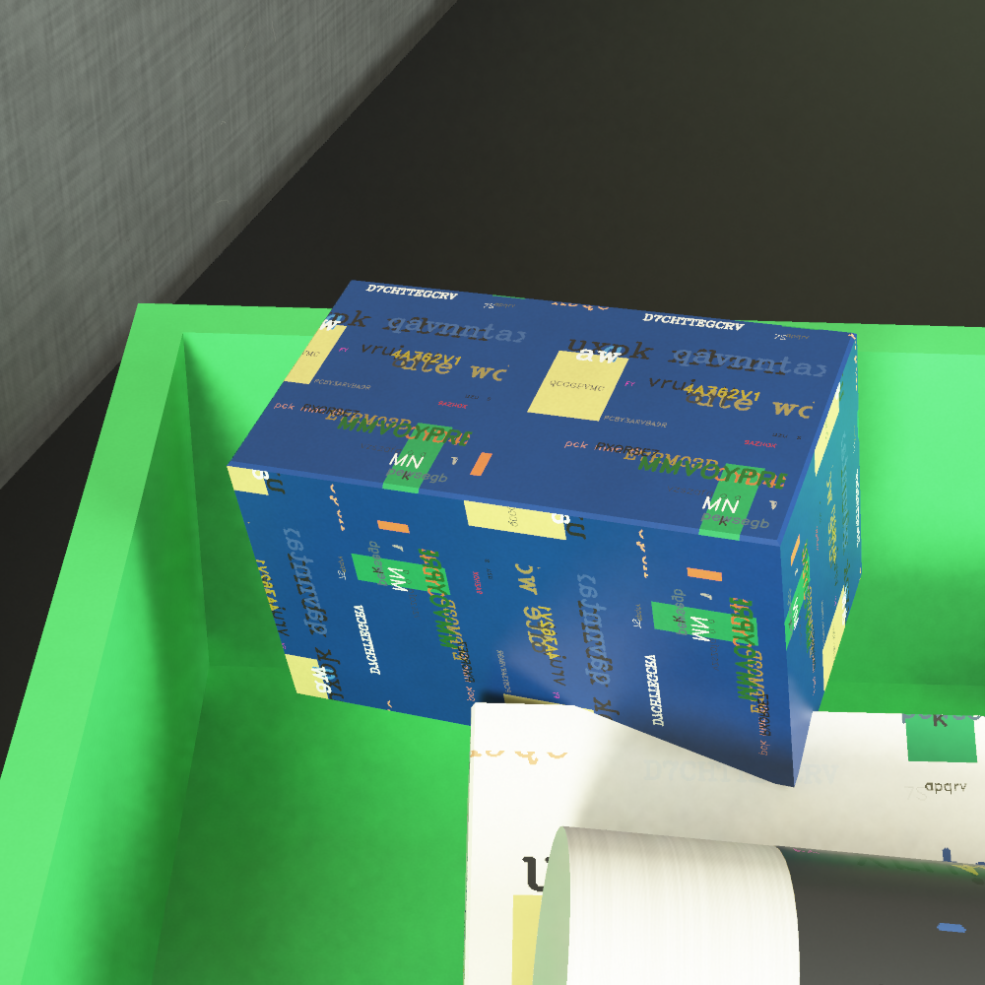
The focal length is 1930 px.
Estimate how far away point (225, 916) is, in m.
0.498
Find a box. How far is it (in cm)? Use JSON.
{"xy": [562, 514], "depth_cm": 37.9}
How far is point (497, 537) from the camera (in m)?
0.390
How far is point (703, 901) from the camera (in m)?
0.338
